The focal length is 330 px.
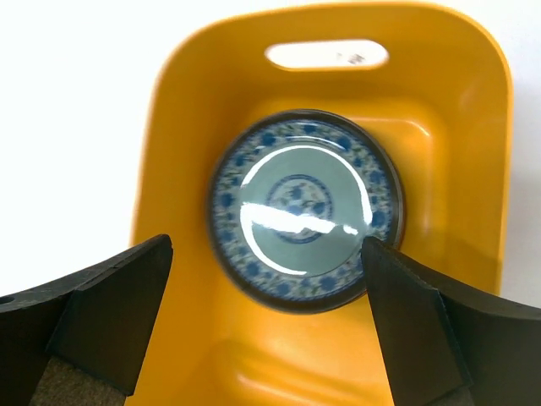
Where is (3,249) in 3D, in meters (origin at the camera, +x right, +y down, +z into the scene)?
(-0.358, 0.063, 0.429)

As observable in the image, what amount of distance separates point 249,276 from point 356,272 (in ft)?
0.269

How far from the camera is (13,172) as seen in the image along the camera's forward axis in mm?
430

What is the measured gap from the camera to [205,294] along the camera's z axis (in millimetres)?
302

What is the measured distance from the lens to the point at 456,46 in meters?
0.172

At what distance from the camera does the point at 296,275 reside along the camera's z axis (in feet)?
0.832

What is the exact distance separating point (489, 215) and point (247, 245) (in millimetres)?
169

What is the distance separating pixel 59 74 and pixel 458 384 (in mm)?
501

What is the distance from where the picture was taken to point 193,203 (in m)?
0.272

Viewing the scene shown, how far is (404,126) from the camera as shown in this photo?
0.882 feet

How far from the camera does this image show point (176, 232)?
0.843ft

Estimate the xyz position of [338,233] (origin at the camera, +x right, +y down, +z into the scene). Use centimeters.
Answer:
(4.5, 2.5, 24.7)

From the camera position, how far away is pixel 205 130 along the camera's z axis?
10.57 inches

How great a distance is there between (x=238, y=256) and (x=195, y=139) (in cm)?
9.9

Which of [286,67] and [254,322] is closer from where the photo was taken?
[286,67]

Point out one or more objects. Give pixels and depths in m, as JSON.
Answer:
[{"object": "bin", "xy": [473, 127], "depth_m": 0.193}, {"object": "blue-and-white patterned plate", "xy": [300, 207], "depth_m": 0.257}]

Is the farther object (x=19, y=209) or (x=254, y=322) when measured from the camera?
(x=19, y=209)

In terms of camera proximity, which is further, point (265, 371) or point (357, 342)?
point (265, 371)
